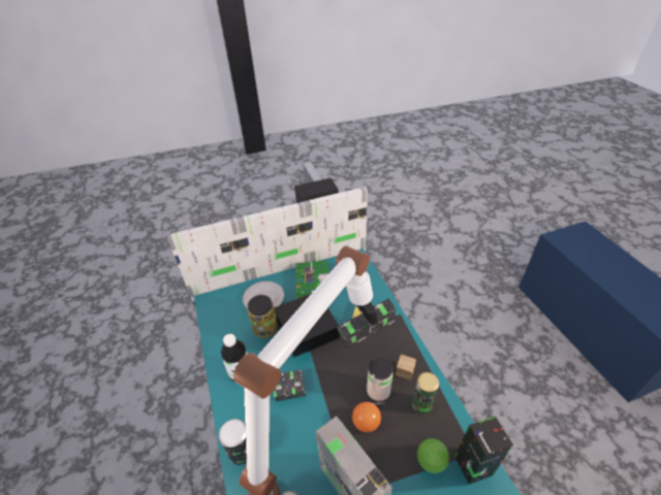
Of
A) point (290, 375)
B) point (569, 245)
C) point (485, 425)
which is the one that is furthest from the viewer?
point (569, 245)

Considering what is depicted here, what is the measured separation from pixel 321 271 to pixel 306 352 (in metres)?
0.324

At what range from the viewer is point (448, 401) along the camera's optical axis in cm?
116.2

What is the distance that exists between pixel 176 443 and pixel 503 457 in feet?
4.953

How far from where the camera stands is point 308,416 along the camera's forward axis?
114.4 centimetres

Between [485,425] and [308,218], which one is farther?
[308,218]

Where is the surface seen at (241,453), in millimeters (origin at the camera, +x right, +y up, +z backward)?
(-218, -502, -1011)

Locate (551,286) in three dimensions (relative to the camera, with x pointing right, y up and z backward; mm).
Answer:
(1191, -209, -2240)

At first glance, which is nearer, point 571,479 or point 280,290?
point 280,290

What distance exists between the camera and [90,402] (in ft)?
6.717

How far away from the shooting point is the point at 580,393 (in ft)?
6.577

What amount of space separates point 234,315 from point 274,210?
1.243ft

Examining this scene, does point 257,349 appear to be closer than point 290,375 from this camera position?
No

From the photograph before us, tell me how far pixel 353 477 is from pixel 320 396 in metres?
0.365

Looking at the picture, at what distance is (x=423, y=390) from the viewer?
1052mm

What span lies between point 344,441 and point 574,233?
74.79 inches

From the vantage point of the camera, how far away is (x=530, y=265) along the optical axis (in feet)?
7.718

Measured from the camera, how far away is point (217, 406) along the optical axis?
1.171m

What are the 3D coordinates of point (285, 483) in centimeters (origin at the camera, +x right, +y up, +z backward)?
(-11.1, -58.1, -102.1)

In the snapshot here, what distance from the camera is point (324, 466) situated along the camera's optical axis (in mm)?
995

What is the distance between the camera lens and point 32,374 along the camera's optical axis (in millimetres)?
2172

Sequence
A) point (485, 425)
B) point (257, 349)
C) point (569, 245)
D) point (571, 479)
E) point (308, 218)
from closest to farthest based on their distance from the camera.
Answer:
1. point (485, 425)
2. point (257, 349)
3. point (308, 218)
4. point (571, 479)
5. point (569, 245)

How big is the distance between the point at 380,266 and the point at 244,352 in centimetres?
162.3
